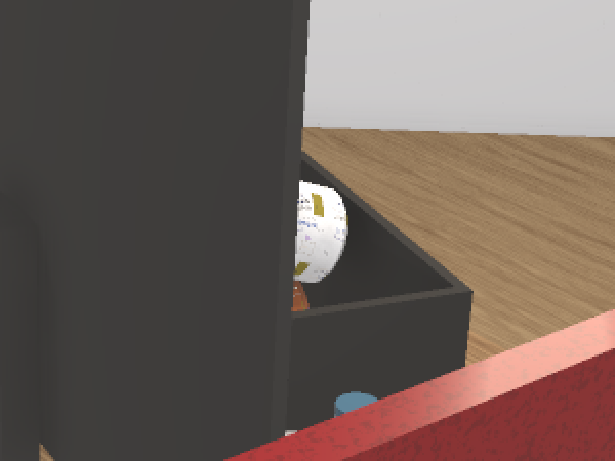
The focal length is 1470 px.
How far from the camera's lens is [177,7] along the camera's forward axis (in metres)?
0.663

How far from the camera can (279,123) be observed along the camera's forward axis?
1.979 feet

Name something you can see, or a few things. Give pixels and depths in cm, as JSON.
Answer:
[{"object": "monitor", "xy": [85, 220], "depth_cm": 80.0}]

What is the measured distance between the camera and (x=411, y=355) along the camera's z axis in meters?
1.066

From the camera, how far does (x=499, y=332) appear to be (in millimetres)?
2715

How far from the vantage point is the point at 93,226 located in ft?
2.595
